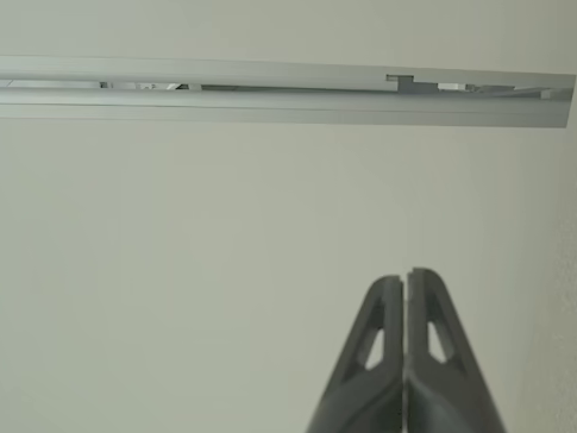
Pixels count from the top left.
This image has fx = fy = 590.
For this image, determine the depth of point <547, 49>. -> About 69 centimetres
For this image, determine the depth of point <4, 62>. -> About 82 centimetres
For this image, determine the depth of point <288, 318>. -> About 94 centimetres
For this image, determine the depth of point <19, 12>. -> About 79 centimetres
